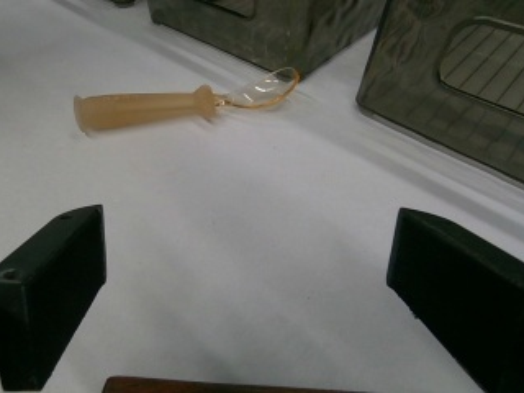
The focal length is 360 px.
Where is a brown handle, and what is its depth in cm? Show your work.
Pixel: (103, 112)
Endpoints: (76, 114), (213, 102)
Apparent size = √((213 − 76)² + (114 − 102)²) = 138 px
Real size ≈ 7.8 cm
Depth = focal length × real size ÷ apparent size = 360 × 7.8 ÷ 138 = 20.3 cm
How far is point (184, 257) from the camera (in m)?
0.152
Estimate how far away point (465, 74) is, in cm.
15.3
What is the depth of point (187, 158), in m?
0.190
